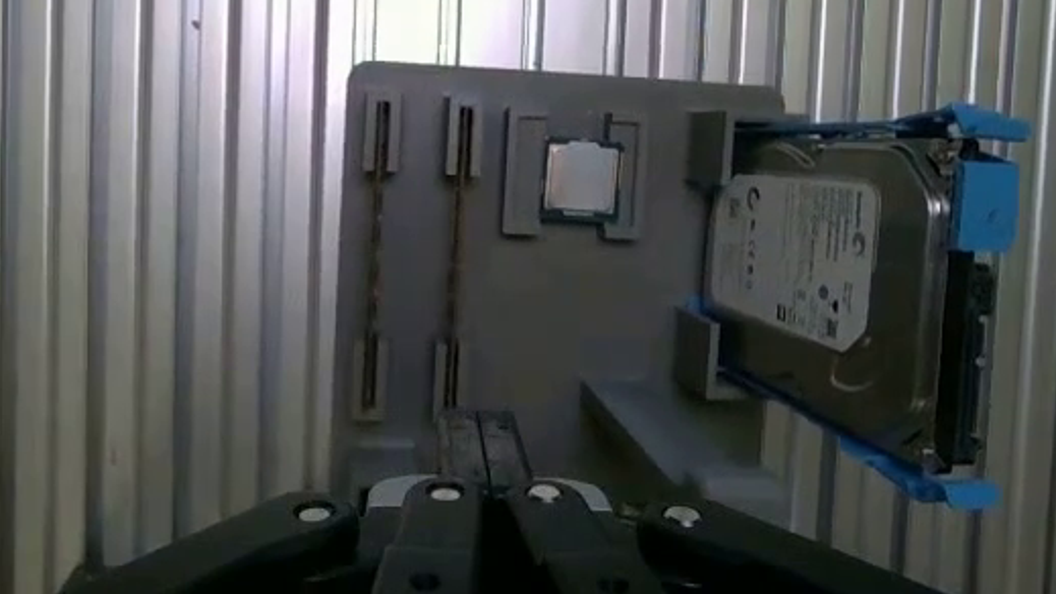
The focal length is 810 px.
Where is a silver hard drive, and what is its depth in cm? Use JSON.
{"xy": [825, 279], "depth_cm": 28.5}
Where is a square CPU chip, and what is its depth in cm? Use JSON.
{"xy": [584, 180], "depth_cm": 36.2}
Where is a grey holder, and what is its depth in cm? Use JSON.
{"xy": [580, 318], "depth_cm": 37.7}
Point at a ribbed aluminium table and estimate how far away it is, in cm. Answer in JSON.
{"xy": [72, 196], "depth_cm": 36.5}
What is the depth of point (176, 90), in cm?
36.6
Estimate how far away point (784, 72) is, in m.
0.386
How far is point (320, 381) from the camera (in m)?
0.378
